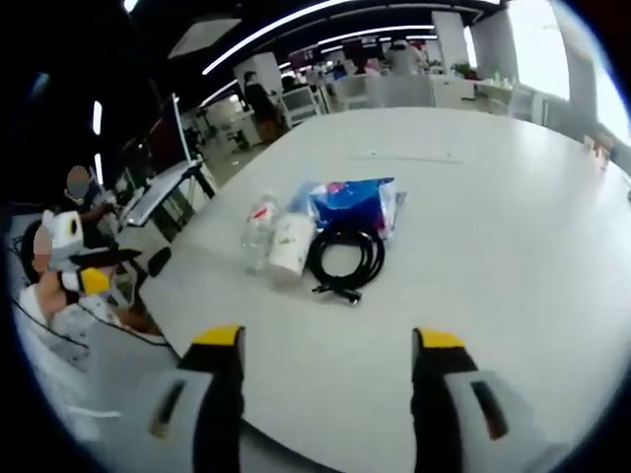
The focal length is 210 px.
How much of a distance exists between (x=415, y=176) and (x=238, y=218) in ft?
1.370

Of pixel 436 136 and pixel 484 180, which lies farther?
pixel 436 136

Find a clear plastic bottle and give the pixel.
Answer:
(257, 228)

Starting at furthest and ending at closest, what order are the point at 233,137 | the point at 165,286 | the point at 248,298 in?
the point at 233,137, the point at 165,286, the point at 248,298

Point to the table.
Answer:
(513, 196)

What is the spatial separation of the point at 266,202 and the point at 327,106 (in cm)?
390.2

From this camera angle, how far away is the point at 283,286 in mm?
294

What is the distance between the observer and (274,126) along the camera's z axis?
3.259 metres

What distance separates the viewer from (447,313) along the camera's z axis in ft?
0.645

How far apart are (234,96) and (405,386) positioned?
630.5 centimetres

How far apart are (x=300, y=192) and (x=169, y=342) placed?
400 millimetres

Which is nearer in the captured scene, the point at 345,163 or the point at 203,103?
the point at 345,163

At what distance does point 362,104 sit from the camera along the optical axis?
2136mm

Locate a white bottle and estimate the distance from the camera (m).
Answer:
[289, 246], 0.267 m

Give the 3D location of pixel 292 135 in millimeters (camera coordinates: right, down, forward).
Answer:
(-153, -484, 871)

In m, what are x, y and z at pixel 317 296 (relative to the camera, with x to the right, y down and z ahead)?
(-0.009, 0.076, 0.267)

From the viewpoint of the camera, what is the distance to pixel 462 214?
28.5 cm

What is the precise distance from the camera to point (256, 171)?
0.656 m

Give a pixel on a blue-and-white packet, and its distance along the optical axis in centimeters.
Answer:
(357,204), 29.5 centimeters

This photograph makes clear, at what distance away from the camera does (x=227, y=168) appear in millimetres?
3467

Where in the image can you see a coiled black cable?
[347,258]

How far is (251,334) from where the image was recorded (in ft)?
0.819
